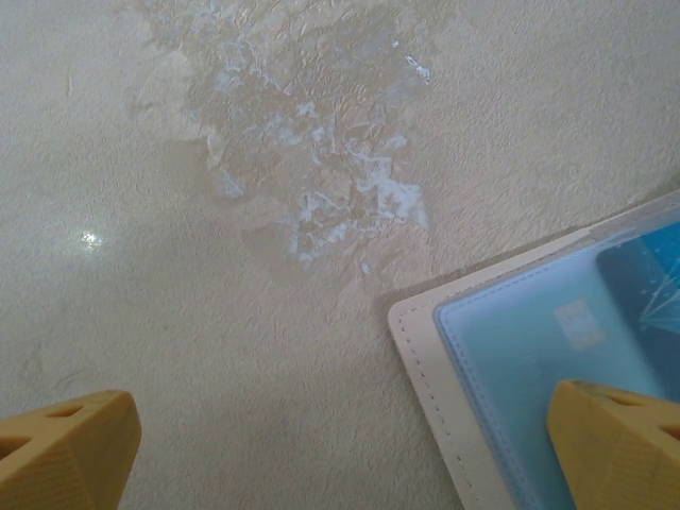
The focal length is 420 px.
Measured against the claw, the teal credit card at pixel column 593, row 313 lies right.
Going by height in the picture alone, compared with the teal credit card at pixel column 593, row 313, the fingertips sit lower.
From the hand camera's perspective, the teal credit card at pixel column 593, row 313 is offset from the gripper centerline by 14 millimeters up.
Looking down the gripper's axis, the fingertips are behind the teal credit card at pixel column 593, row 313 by 15 millimeters.
